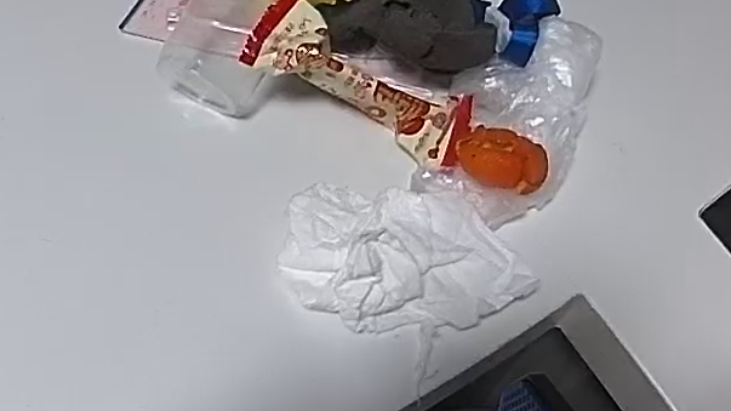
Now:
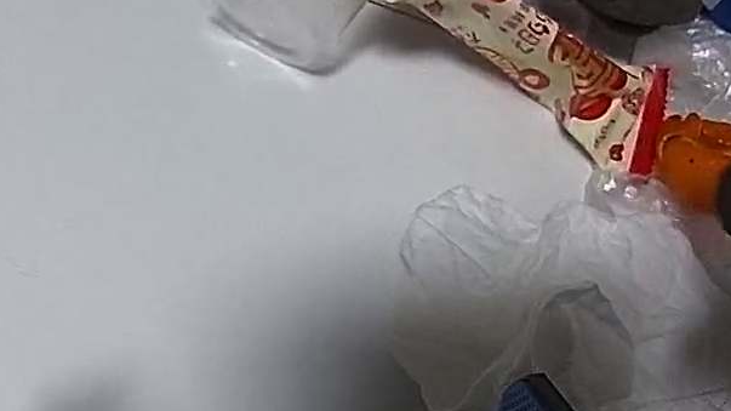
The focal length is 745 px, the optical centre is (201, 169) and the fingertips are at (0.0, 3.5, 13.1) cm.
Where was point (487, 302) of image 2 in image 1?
[334, 249]
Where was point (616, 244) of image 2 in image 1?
[419, 209]
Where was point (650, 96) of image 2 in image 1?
[455, 115]
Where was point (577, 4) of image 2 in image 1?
[406, 59]
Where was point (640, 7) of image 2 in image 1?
[443, 61]
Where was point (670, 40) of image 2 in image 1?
[472, 77]
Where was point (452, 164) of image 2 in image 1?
[322, 169]
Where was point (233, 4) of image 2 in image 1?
[183, 77]
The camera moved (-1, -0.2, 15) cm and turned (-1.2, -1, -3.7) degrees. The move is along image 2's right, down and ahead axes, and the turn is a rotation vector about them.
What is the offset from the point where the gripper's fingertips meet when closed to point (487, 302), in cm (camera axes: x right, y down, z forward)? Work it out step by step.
Same point in image 1: (334, 249)
Lens distortion: too large to triangulate
Depth by eye ≈ 19.1 cm
Right of the camera ≈ 7.8 cm
Down from the camera ≈ 3.6 cm
From the fingertips = (right, down, depth) - fingertips = (7.8, 3.6, 19.1) - (0.0, 3.5, 13.1) = (7.8, 0.1, 6.0) cm
Between the fingers? no
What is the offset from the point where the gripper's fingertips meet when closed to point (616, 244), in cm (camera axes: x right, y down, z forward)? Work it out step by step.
Same point in image 1: (419, 209)
Lens distortion: too large to triangulate
Depth by eye ≈ 19.7 cm
Right of the camera ≈ 12.4 cm
Down from the camera ≈ 2.2 cm
From the fingertips = (right, down, depth) - fingertips = (12.4, 2.2, 19.7) - (0.0, 3.5, 13.1) = (12.4, -1.3, 6.6) cm
Between the fingers? no
